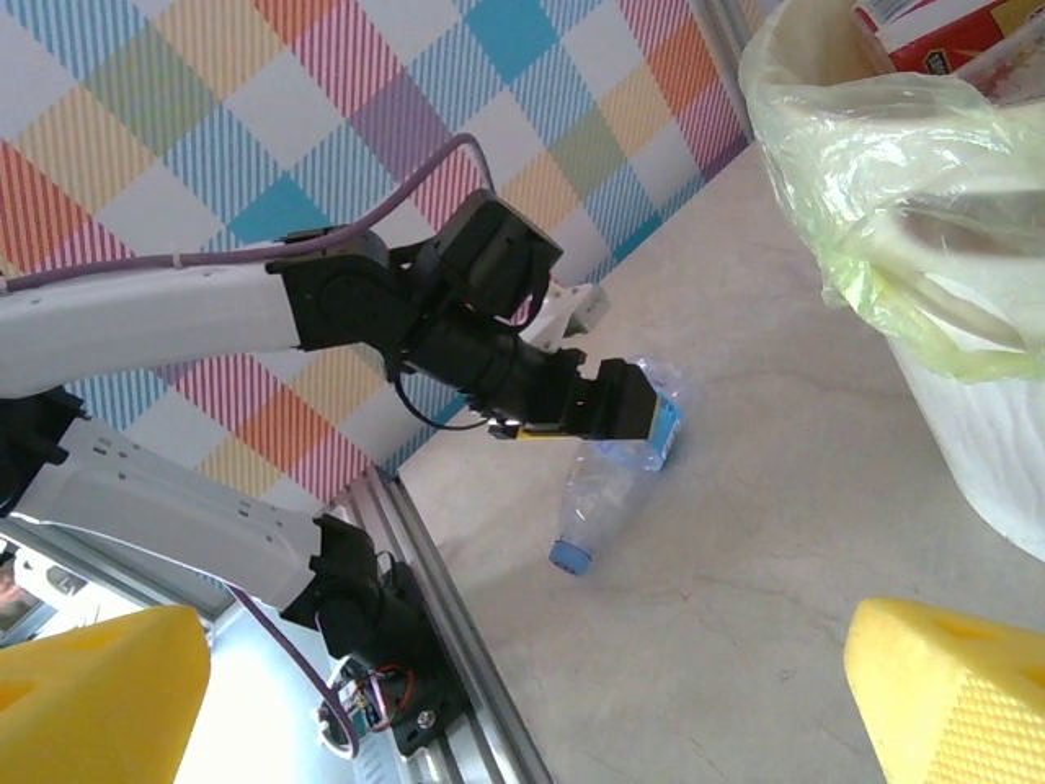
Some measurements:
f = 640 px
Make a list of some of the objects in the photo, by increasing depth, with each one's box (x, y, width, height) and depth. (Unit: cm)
1. white trash bin: [741, 0, 304, 560]; 18.5 cm
2. clear plastic bottle: [549, 358, 140, 217]; 52.6 cm

